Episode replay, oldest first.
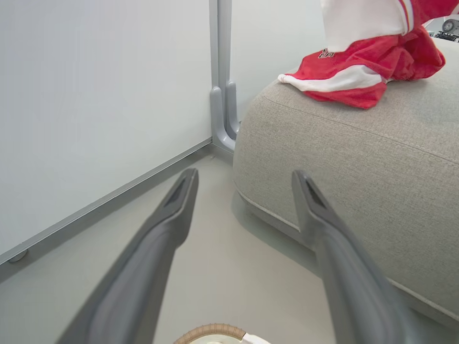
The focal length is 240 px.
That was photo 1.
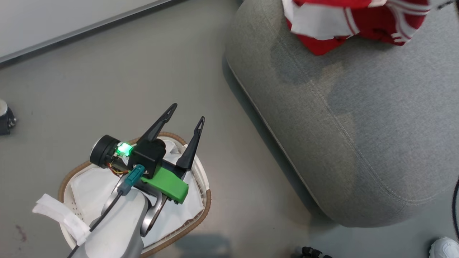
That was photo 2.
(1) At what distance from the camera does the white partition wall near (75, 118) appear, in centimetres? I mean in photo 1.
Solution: 43 cm
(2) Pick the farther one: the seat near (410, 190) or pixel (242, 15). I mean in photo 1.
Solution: Pixel (242, 15)
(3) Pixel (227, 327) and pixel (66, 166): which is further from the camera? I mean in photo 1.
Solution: Pixel (66, 166)
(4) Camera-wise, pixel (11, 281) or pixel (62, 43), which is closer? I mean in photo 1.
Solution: Pixel (62, 43)
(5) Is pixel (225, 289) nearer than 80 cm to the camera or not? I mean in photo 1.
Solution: Yep
